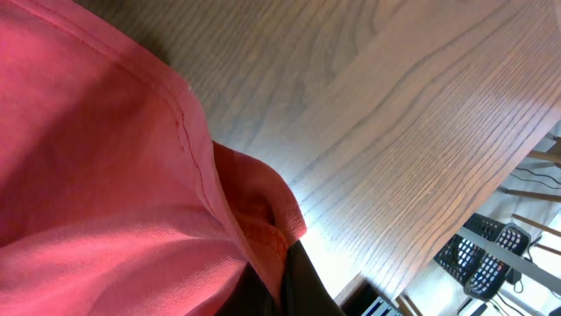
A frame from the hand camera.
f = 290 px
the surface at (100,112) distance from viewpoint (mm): 183
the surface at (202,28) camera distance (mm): 192
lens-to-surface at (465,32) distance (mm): 267
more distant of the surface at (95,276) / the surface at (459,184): surface at (459,184)
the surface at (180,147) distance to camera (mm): 193
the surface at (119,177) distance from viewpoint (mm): 188
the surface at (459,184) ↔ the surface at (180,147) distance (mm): 311
